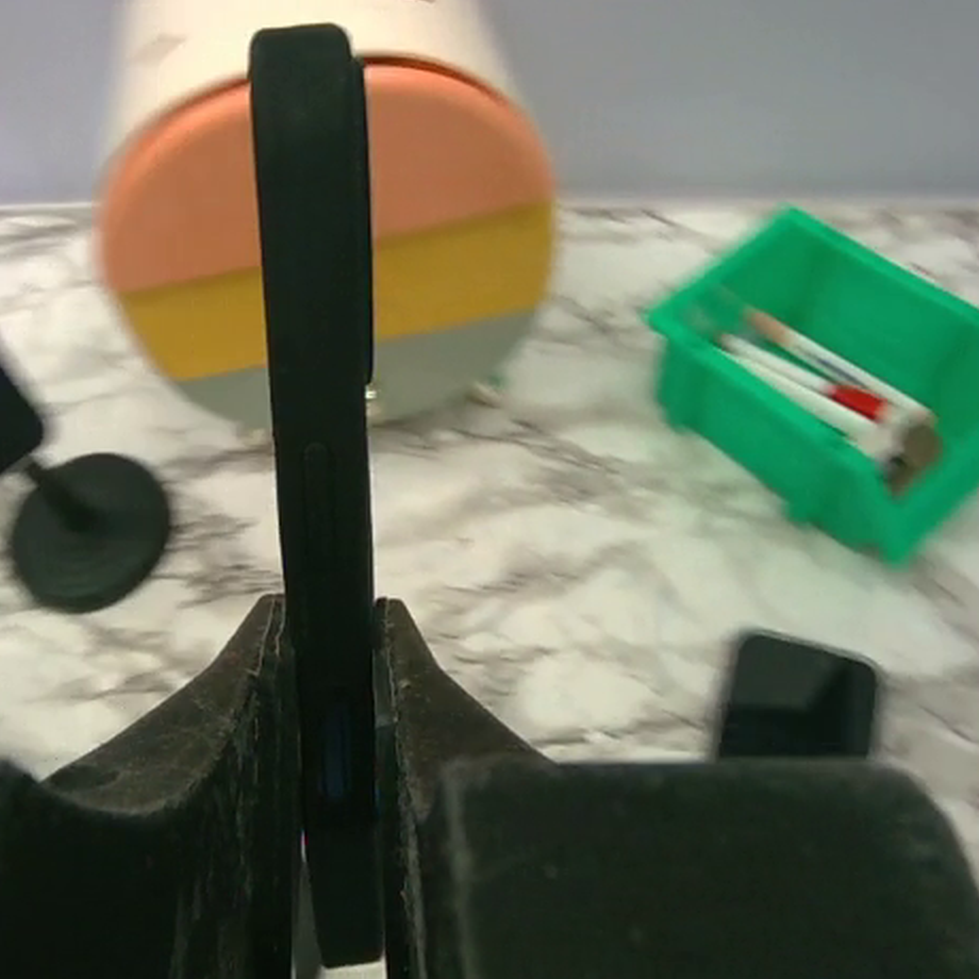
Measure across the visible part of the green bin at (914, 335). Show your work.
Real size ≈ 13.4 cm
Edges: (758, 478), (915, 274)
Size in the image = √((915 − 758)² + (478 − 274)²) = 257 px
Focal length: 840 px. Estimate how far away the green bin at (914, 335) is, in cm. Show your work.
Distance from the camera = focal length × real size / size in the image = 840 × 13.4 / 257 = 43.8 cm
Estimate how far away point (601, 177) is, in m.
0.62
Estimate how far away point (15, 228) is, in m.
0.72
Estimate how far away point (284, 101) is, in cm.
9.3
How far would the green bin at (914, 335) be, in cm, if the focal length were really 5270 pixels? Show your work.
Distance from the camera = focal length × real size / size in the image = 5270 × 13.4 / 257 = 274.8 cm
